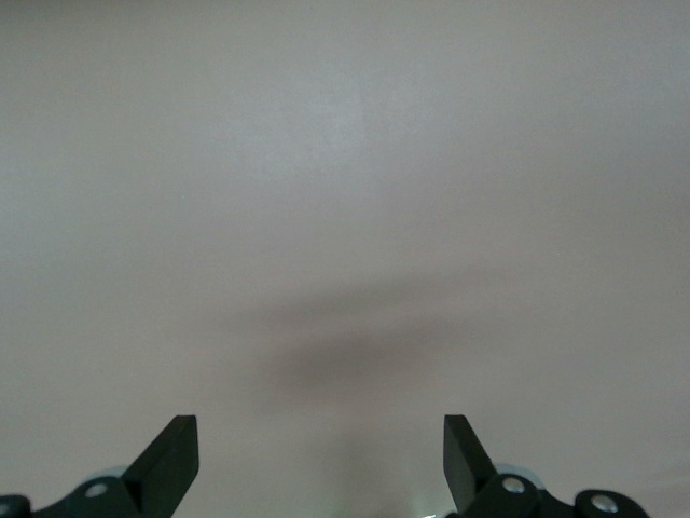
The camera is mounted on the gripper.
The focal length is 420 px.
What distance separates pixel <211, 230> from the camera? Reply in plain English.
About 58.8 centimeters from the camera.
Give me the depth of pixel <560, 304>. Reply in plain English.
It's about 60.7 centimeters away.
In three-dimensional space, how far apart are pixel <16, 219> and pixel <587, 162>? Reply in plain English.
Looks like 80.0 centimeters.
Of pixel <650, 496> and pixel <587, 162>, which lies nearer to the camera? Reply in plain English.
Pixel <587, 162> is closer to the camera.
